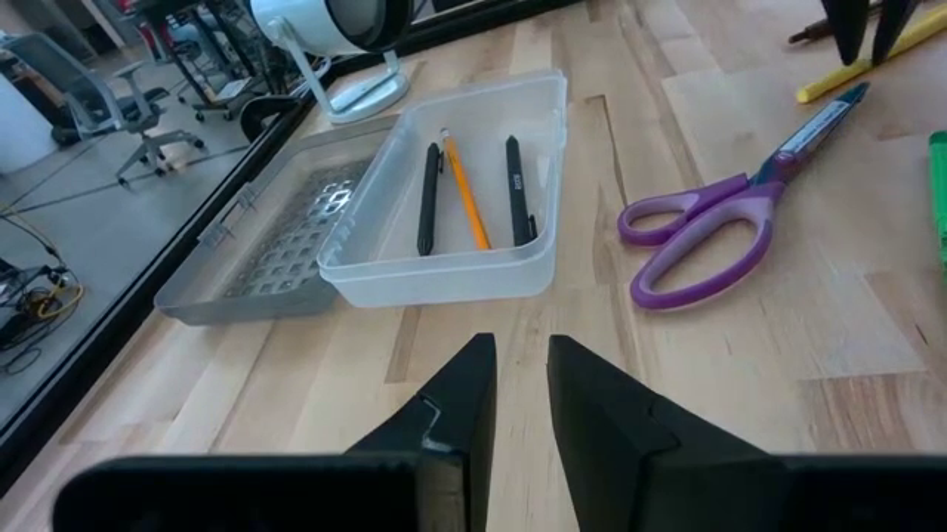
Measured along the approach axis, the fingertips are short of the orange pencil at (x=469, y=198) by 22.4 centimetres.
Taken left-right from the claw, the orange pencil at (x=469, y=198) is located 1.6 centimetres to the left.
